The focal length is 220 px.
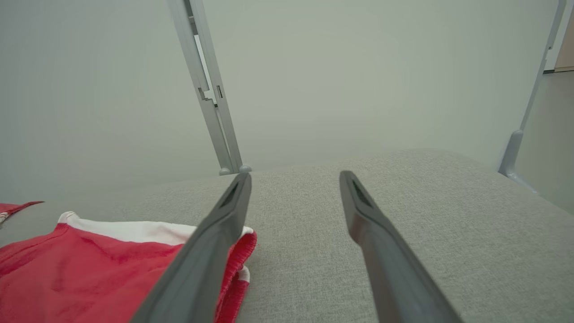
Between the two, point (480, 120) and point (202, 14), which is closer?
point (202, 14)

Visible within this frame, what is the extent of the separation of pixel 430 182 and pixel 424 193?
3.5 centimetres

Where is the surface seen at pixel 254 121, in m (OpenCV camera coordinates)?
(-0.097, -0.119, 0.676)

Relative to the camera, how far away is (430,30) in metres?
0.576

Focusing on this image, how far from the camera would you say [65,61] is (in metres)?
0.575

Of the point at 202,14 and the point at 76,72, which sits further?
the point at 76,72

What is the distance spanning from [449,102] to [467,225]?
0.572 metres

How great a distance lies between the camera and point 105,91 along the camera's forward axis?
0.618 metres

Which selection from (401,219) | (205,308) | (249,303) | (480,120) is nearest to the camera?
(205,308)

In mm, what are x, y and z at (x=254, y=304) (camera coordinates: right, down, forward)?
(-29, 129, 196)

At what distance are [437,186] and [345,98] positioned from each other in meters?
0.406

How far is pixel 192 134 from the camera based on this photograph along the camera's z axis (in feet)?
2.253

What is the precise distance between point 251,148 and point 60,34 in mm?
586

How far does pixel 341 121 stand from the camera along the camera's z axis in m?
0.685

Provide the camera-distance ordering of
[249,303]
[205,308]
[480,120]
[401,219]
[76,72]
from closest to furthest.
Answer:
[205,308]
[249,303]
[401,219]
[76,72]
[480,120]

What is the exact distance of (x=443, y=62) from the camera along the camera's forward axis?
0.614m

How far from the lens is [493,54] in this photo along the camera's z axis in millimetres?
604

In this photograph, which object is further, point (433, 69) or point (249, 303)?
point (433, 69)

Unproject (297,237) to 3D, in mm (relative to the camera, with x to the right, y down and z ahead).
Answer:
(13, 90, 257)

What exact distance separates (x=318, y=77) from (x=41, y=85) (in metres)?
0.793

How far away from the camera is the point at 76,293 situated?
203mm

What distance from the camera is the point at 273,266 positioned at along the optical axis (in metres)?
0.228

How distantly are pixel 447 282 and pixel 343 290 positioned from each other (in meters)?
0.092
